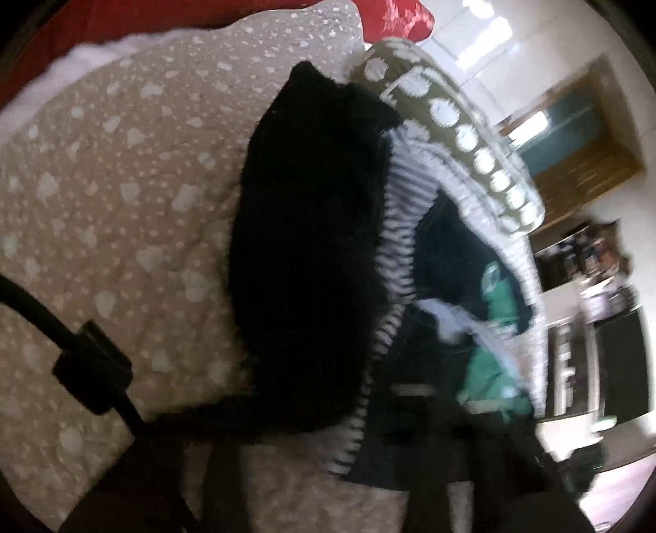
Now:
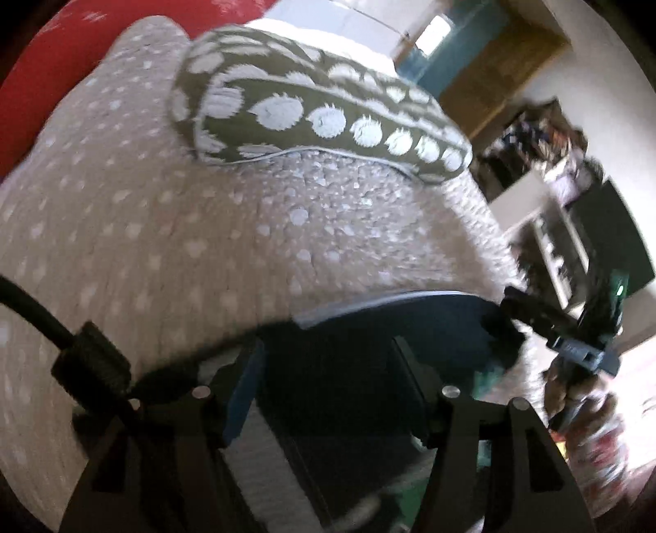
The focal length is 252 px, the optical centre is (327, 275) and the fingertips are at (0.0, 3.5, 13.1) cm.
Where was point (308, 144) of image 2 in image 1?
[447, 146]
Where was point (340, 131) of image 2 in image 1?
[470, 150]
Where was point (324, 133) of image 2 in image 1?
[460, 145]
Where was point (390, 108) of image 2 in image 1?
[503, 153]
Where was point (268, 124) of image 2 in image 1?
[434, 117]
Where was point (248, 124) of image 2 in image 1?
[423, 108]
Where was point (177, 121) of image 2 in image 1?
[368, 79]
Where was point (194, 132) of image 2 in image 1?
[382, 92]
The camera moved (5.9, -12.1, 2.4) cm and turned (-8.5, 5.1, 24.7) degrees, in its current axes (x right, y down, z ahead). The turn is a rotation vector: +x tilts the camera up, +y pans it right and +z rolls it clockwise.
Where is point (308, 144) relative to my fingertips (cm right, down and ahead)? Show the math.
Same point in image 1: (447, 146)
Lens distortion: too large to triangulate
Depth ≈ 22.3 cm
Right of the camera ≈ -1.8 cm
Down from the camera ≈ -13.0 cm
From the fingertips = (right, down, depth) - fingertips = (-1.8, -13.0, 22.3) - (0.0, 3.5, 13.1) = (-1.8, -16.5, 9.2) cm
If I closed now, would that point be between the fingertips? no
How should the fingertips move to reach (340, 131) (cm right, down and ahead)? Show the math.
Same point in image 1: (470, 150)
Lens distortion: too large to triangulate
Depth ≈ 22.0 cm
Right of the camera ≈ 1.3 cm
Down from the camera ≈ -14.3 cm
From the fingertips = (right, down, depth) - fingertips = (1.3, -14.3, 22.0) - (0.0, 3.5, 13.1) = (1.3, -17.8, 8.9) cm
If I closed now, would that point be between the fingertips? no
